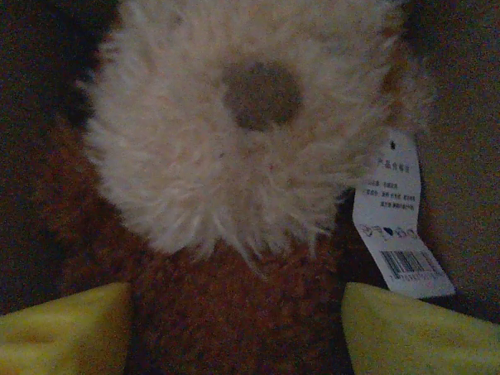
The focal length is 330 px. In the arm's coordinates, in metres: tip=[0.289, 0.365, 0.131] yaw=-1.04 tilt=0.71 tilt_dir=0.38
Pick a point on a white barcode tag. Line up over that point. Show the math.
White barcode tag: pixel (396, 218)
Going straight down, the gripper lands at: (238, 292)
Gap right in the picture ≈ 0.044 m
Gap up in the picture ≈ 0.021 m
Picture right, in the arm's axes = (cos(yaw), sin(yaw)) = (cos(-1.04), sin(-1.04)) = (0.506, -0.862)
Picture up, in the arm's axes = (-sin(yaw), cos(yaw)) = (0.862, 0.506)
Move = gap right · picture right + gap up · picture up = 0.044 · (0.506, -0.862) + 0.021 · (0.862, 0.506) = (0.040, -0.027) m
Goal = tip + move = (0.289, 0.365) + (0.040, -0.027) = (0.329, 0.338) m
Distance to move = √(0.040² + (-0.027)²) = 0.048 m
Lined up to begin with (within 0.02 m)? 0.048 ≥ 0.02, so no
